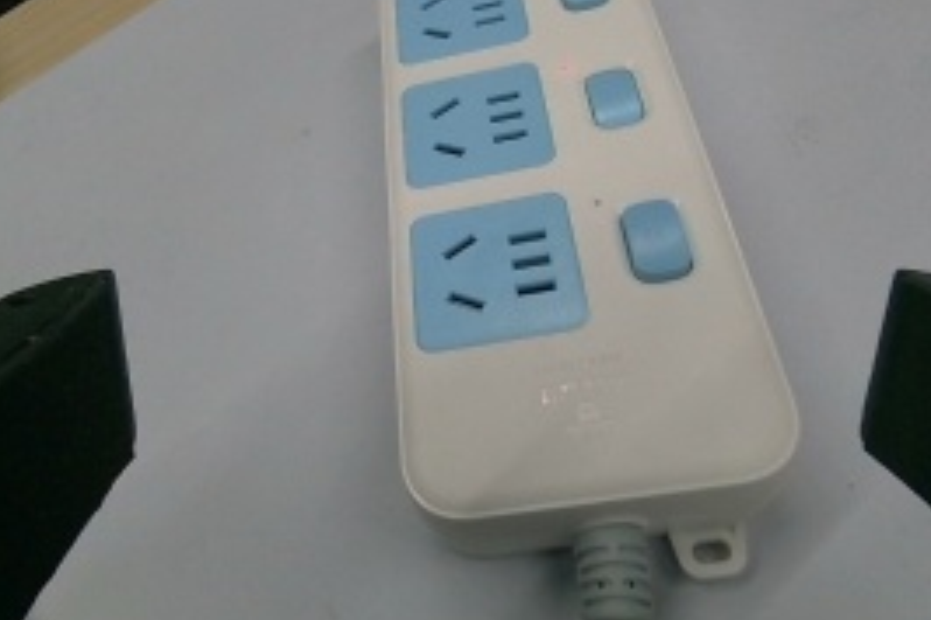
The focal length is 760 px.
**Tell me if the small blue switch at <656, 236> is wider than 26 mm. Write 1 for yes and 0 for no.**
0

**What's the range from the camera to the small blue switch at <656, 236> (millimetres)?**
151 mm

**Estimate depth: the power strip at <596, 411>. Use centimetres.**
13.7 cm

